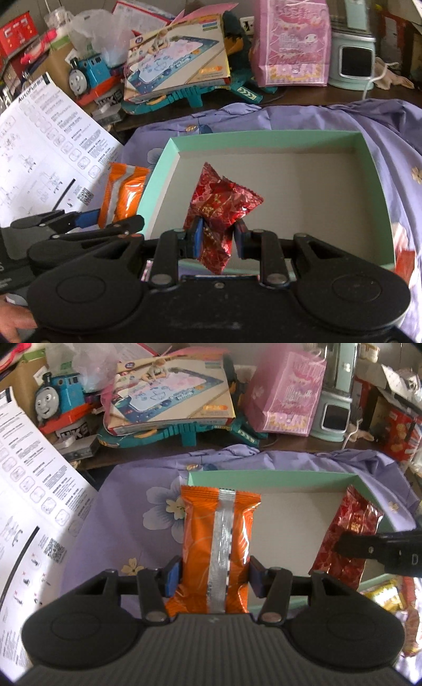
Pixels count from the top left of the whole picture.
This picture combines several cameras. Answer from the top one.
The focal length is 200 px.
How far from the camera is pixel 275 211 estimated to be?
29.5 centimetres

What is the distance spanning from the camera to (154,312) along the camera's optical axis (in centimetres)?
4.1

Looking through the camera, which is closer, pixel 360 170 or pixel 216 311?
pixel 216 311

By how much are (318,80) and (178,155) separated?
16.92 inches

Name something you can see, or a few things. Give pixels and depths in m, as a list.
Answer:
- mint-green box [374, 185]: 0.229 m
- red foil packet [222, 208]: 0.130 m

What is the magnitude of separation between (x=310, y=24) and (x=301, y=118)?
0.237 metres

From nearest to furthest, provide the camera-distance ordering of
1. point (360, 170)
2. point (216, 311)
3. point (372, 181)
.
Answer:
point (216, 311) → point (372, 181) → point (360, 170)

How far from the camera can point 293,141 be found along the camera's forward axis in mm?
335

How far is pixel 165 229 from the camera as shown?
0.317m

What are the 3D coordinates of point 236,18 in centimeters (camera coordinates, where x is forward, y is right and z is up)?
(46.3, 5.4, 48.1)

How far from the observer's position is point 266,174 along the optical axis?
1.124ft

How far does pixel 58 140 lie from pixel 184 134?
435 millimetres

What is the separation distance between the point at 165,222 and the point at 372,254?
0.343 metres

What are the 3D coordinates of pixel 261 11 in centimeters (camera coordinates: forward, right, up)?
(29.4, 8.8, 33.7)

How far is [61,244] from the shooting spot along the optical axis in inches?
4.34

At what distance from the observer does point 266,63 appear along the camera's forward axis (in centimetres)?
41.4

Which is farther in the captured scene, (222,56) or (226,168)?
(222,56)

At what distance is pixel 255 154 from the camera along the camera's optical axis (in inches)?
14.87
